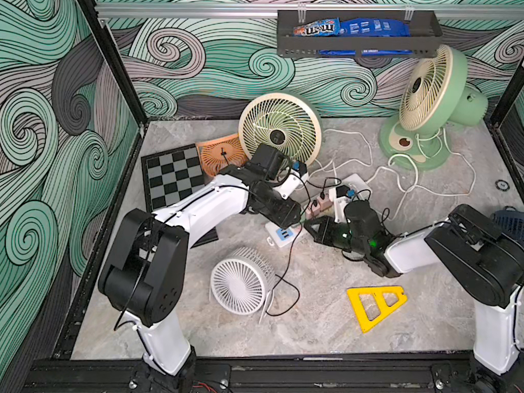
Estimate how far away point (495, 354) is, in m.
0.61
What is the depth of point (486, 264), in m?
0.52
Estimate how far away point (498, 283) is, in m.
0.50
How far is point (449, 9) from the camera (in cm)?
96.6
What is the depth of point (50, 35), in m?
0.84
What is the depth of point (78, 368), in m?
0.78
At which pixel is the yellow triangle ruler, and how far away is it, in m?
(385, 310), 0.833 m
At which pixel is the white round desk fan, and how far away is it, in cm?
(240, 284), 78.7 cm
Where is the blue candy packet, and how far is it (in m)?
(359, 26), 0.932 m
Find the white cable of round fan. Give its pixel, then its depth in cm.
(333, 165), 109.8 cm
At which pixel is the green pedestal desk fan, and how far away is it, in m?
(436, 100), 0.880 m
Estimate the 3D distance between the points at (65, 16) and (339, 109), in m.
0.79
